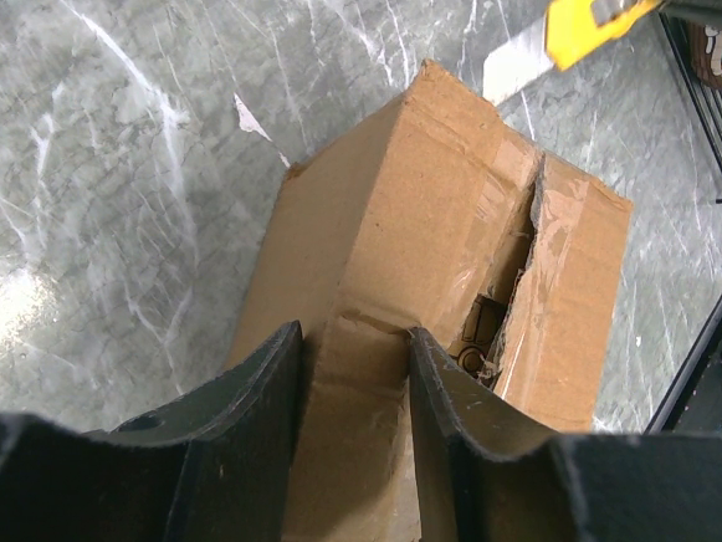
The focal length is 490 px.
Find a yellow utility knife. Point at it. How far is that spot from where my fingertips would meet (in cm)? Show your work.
Where the fingertips would meet: at (356, 337), depth: about 14.9 cm
Yellow utility knife: at (597, 11), depth: about 16.6 cm
Ahead = object depth - fingertip depth = 16.6 - 14.9 = 1.7 cm
Right of the fingertips: about 8.2 cm
Down from the fingertips: about -11.0 cm
Straight-line distance = sqrt(ahead^2 + right^2 + down^2) = sqrt(1.7^2 + 8.2^2 + (-11.0)^2) = 13.8 cm
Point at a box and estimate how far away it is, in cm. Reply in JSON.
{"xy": [404, 225], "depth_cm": 14.4}
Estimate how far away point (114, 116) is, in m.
0.226
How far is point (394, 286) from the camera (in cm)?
14.3
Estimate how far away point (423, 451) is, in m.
0.100
